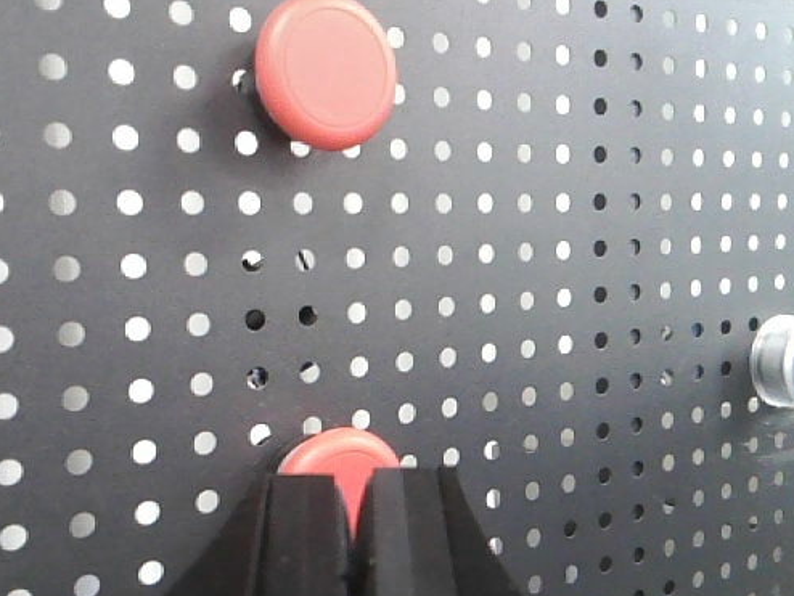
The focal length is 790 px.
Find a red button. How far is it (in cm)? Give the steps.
Location: (325, 58)
Edge pixels: (256, 70), (396, 70)
Size in the image = 396 - 256 = 140 px
True size ≈ 3.4 cm
Depth = focal length * true size / size in the image = 790 * 3.4 / 140 = 19.2 cm
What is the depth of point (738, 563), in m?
0.310
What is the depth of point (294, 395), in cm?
21.7
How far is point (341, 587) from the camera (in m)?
0.090
